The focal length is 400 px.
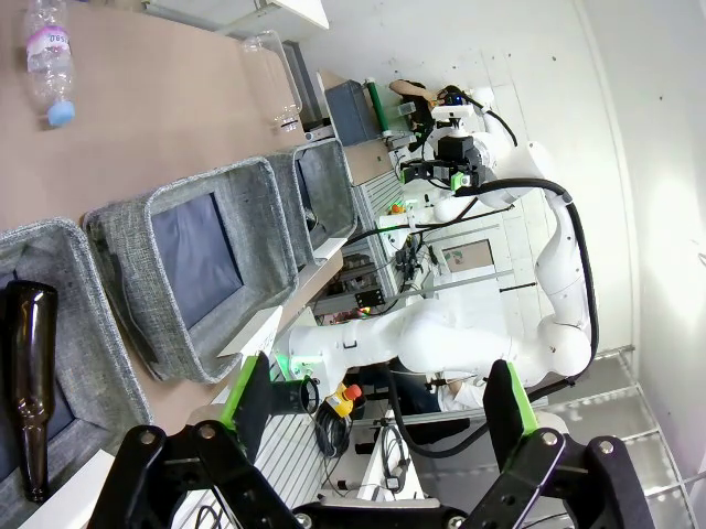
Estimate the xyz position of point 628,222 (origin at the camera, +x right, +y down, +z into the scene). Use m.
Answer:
(1.931, -0.339, 2.323)

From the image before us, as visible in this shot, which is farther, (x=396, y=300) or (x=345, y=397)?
(x=396, y=300)

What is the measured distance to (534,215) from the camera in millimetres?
2553

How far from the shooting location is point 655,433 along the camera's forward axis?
6.513ft

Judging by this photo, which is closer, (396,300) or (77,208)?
(77,208)

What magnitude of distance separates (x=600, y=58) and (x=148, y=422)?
300.0 cm

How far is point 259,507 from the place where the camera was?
2.87 inches

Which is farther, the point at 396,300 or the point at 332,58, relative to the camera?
the point at 332,58

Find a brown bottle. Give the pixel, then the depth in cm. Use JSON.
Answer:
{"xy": [28, 375], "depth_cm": 24.6}

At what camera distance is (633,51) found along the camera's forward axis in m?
1.610

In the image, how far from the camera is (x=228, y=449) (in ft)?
0.295

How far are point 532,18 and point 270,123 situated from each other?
2326 millimetres

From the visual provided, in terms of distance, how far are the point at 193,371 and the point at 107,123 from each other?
0.364 m

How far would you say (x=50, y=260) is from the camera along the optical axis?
28.5 centimetres

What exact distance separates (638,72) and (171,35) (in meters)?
2.323

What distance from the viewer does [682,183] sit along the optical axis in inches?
60.42

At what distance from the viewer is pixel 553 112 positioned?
234.1 cm

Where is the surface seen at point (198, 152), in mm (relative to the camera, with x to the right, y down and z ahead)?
(-276, -211, 659)
